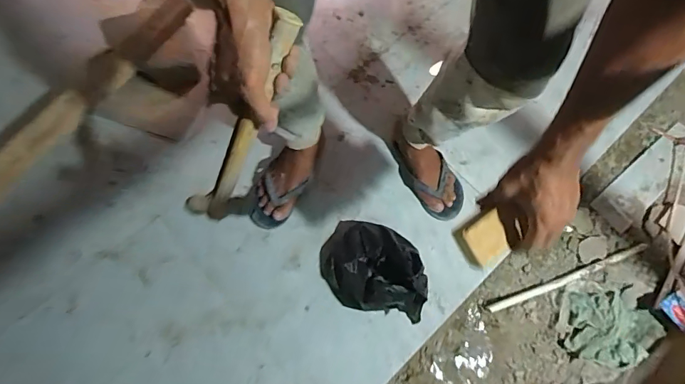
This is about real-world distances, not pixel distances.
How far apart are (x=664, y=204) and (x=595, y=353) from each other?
458 mm

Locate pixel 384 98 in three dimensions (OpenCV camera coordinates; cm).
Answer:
(11.1, -24.5, 108.1)

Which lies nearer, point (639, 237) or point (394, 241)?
point (394, 241)

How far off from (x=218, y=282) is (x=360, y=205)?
37.1cm

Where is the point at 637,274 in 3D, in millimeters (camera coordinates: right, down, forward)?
(709, 198, 994)

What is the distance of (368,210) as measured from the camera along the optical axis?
0.984 meters

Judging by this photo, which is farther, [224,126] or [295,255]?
[224,126]

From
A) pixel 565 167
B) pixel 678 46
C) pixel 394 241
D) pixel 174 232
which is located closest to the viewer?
pixel 678 46

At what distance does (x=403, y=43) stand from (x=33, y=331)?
1.146m

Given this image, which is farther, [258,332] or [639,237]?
[639,237]

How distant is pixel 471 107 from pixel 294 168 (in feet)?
1.394

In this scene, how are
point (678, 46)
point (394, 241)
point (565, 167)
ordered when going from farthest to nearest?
point (394, 241), point (565, 167), point (678, 46)

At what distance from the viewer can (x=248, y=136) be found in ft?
1.576

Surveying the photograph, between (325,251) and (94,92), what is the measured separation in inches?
26.37

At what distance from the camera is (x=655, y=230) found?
3.387 feet

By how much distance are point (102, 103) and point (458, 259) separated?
0.925m

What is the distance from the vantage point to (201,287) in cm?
91.1

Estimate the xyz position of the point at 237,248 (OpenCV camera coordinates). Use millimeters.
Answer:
(-242, 130, 945)

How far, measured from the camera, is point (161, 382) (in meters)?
0.838

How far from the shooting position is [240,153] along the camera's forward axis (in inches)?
19.49

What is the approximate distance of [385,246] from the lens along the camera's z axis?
2.843ft

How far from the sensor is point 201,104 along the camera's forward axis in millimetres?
1090

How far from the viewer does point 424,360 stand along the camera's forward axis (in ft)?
2.908
